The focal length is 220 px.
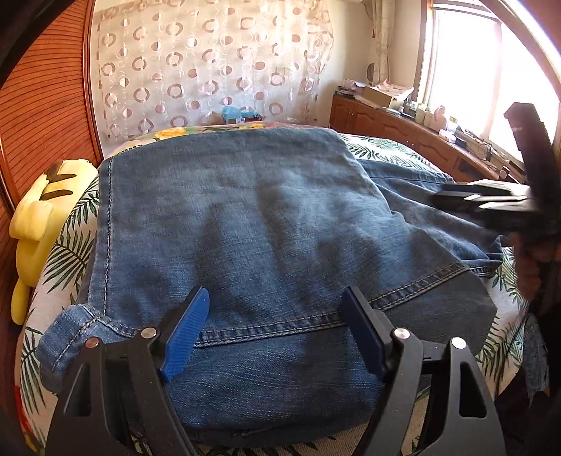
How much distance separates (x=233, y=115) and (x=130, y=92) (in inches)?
39.34

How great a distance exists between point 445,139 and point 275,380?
5.209 ft

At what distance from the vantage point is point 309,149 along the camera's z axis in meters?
0.20

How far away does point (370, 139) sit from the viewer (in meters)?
0.43

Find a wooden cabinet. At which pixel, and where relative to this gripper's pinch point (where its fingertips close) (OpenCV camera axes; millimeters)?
[386, 119], offset (860, -935, 1221)

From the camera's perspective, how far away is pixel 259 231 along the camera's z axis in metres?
0.14

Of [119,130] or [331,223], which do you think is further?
[119,130]

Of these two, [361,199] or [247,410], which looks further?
[361,199]

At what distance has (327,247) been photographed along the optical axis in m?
0.13

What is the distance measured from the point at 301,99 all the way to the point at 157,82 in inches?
52.50

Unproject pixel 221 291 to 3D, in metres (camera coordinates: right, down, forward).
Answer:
(-0.030, 0.031, 0.114)

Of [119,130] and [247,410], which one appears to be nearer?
[247,410]

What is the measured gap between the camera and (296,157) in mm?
190

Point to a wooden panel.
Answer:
[42, 105]

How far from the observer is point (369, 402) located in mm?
70

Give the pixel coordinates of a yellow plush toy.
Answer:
(39, 218)

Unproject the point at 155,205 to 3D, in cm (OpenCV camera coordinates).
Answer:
(-9.1, -2.3, 14.5)

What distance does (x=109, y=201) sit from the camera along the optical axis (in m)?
0.14

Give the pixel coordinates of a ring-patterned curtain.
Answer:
(210, 70)

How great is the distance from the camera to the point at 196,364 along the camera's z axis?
0.08 meters

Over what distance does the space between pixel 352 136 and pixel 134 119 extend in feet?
6.33
